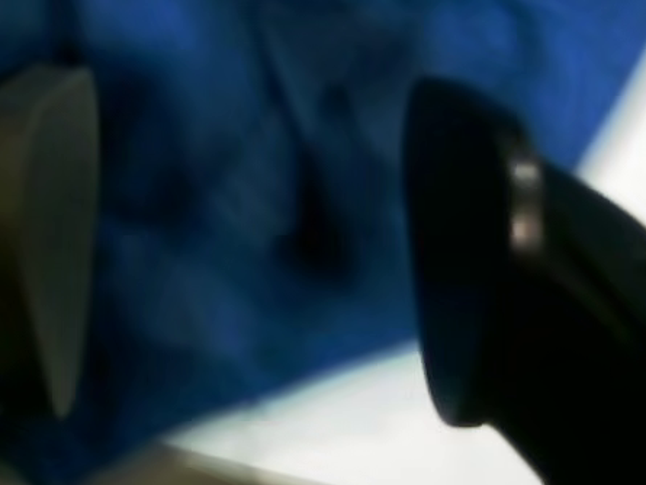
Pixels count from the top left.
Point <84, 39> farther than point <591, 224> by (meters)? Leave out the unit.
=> 0.037
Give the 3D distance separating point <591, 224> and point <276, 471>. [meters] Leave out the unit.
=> 0.129
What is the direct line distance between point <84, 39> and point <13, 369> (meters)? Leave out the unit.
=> 0.060
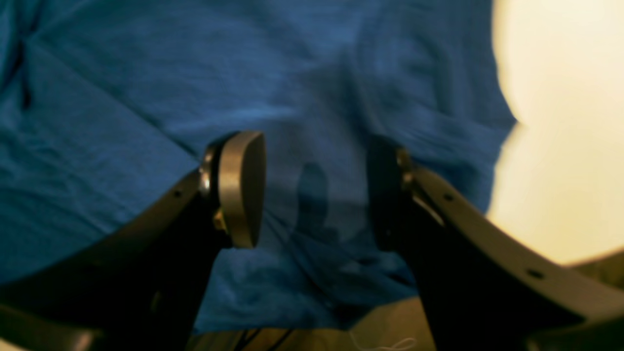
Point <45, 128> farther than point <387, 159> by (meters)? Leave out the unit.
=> 0.111
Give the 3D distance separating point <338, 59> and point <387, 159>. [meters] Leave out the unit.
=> 0.095
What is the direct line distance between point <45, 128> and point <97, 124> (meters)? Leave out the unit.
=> 0.049
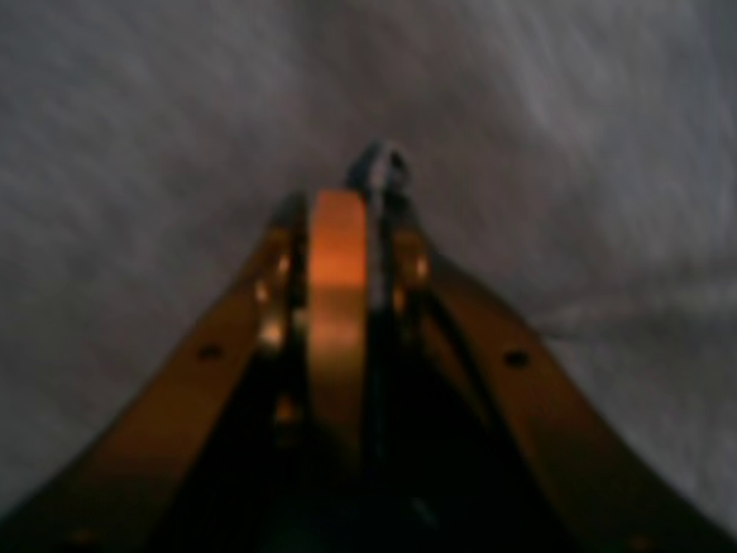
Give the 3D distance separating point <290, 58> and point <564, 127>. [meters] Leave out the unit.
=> 0.064
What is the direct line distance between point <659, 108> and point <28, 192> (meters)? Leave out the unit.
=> 0.147
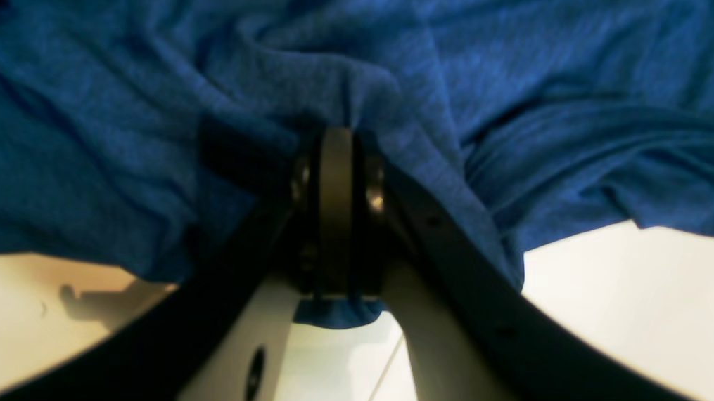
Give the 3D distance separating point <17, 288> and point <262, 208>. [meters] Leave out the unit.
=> 0.129
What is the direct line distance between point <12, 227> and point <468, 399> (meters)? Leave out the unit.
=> 0.153
